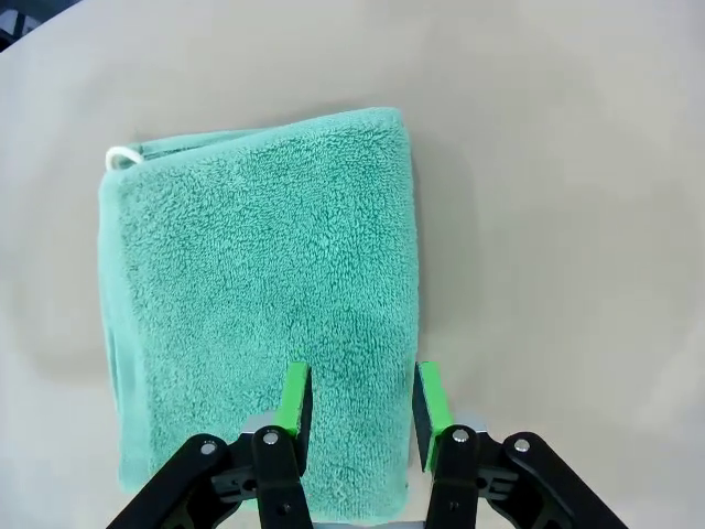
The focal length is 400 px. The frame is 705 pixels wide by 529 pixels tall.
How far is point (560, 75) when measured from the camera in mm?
166

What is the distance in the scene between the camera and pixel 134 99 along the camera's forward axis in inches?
7.51

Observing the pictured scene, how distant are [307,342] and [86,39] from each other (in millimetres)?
245

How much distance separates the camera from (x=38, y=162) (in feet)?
0.669

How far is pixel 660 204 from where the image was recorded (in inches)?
6.62

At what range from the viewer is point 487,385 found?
192 millimetres

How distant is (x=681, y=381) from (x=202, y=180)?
29.5cm

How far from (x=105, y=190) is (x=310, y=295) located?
5.04 inches

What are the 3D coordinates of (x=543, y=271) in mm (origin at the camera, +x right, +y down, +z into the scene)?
(93, 0, 181)

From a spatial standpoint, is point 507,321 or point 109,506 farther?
point 109,506

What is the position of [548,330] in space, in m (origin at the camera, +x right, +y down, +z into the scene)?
(0.098, 0.030, 0.185)

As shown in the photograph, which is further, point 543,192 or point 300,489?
point 543,192

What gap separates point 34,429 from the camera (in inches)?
9.49

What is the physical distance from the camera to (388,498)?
0.162 metres

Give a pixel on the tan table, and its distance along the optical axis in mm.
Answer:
(573, 219), 176 mm

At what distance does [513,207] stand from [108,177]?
8.30 inches

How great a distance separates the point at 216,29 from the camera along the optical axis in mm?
181
